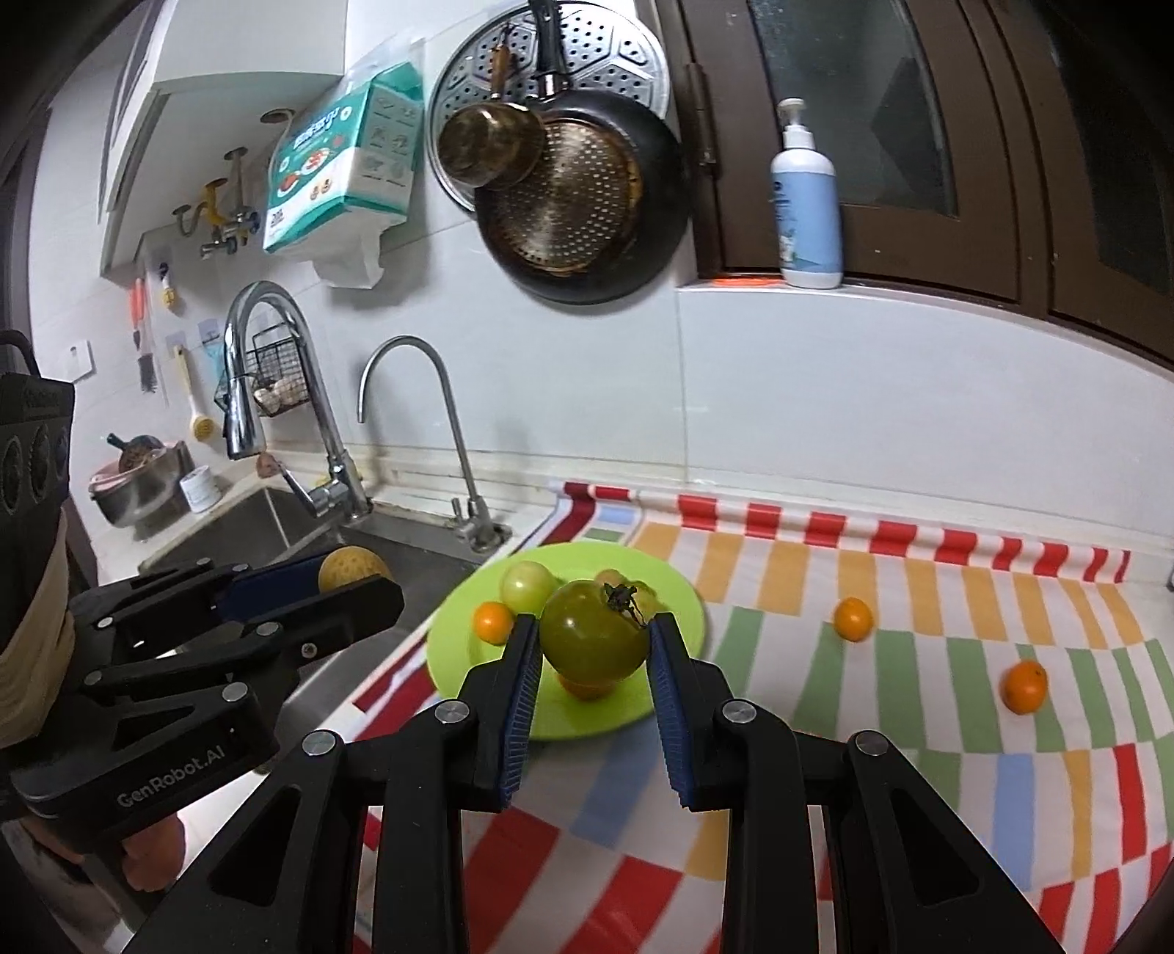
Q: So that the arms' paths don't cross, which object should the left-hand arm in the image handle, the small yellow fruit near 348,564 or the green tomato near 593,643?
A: the small yellow fruit
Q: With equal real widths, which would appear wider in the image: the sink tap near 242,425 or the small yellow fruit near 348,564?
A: the small yellow fruit
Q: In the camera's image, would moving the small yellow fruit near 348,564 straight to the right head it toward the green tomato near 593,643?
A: yes
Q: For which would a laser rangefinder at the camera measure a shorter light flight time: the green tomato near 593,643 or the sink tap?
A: the green tomato
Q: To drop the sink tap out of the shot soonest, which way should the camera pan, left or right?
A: right
